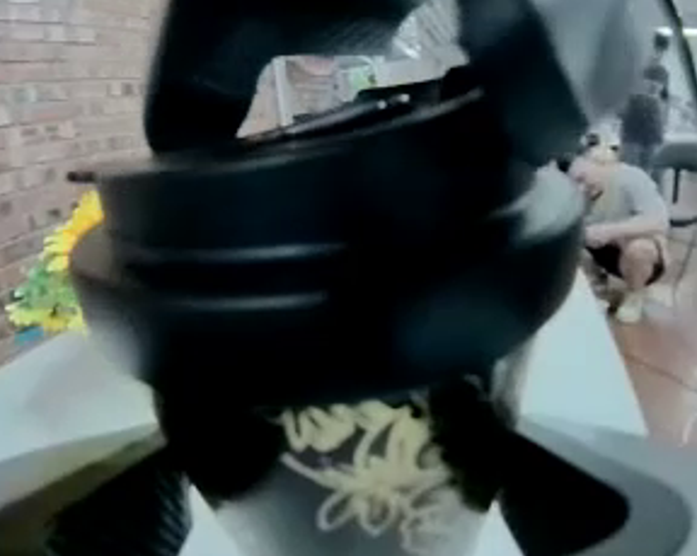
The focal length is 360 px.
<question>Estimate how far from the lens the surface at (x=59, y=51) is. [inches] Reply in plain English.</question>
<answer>The range from the camera to the surface at (x=59, y=51) is 30.0 in.</answer>
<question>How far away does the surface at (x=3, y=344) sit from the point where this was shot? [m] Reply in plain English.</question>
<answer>Looking through the camera, the surface at (x=3, y=344) is about 0.740 m away.</answer>
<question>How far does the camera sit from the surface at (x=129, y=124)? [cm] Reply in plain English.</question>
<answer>In this image, the depth of the surface at (x=129, y=124) is roughly 103.8 cm.</answer>
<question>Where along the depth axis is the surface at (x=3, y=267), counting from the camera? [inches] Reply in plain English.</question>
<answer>The surface at (x=3, y=267) is at a depth of 28.8 in.</answer>
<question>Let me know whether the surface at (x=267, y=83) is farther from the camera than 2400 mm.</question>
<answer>no</answer>
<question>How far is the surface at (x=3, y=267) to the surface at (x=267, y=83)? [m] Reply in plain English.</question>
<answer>Taking depth into account, the surface at (x=3, y=267) and the surface at (x=267, y=83) are 1.471 m apart.</answer>
